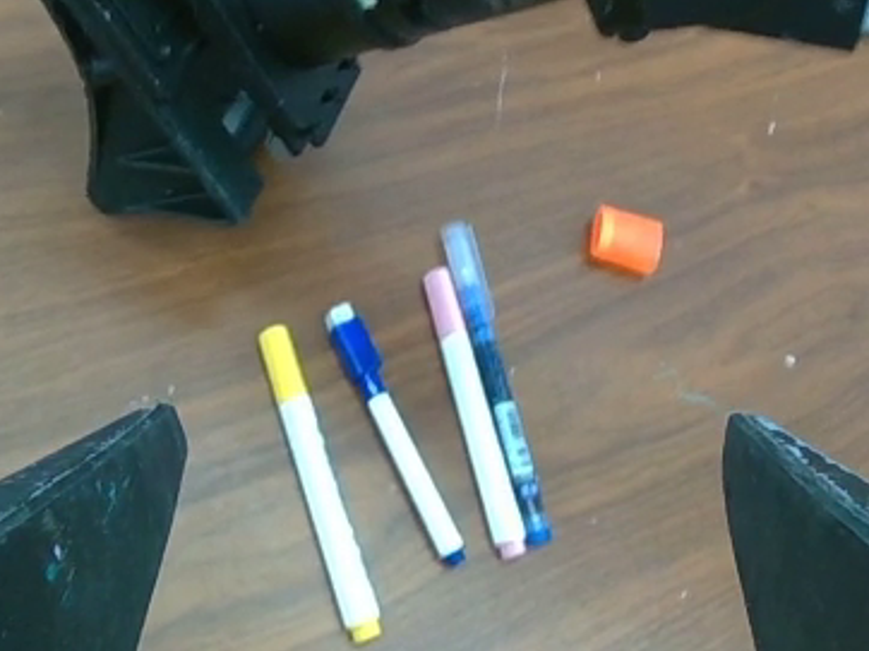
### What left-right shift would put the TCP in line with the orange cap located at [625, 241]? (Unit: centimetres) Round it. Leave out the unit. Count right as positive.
7

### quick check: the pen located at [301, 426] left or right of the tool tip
left

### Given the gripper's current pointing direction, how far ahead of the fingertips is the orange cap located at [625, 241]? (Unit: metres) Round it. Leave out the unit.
0.22

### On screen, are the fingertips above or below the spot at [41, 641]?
above

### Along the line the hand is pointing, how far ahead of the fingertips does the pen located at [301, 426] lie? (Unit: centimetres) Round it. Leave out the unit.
12

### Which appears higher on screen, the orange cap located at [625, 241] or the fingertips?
the orange cap located at [625, 241]

